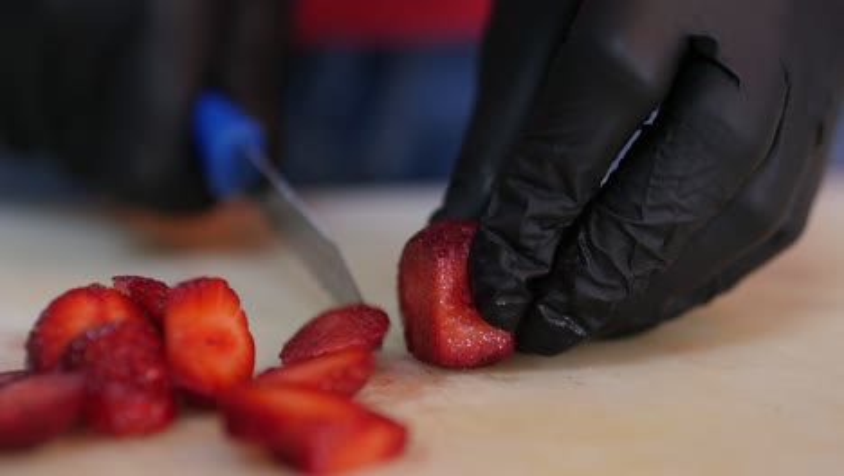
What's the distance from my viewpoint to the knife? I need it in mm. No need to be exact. It's about 515mm away.
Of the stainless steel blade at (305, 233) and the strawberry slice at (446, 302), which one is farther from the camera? The stainless steel blade sits farther back.
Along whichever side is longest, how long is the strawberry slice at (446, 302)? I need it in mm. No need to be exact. close to 33mm
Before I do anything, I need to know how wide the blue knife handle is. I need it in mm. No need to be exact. Looks like 20mm.
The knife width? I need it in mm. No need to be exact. Around 20mm, I'd say.
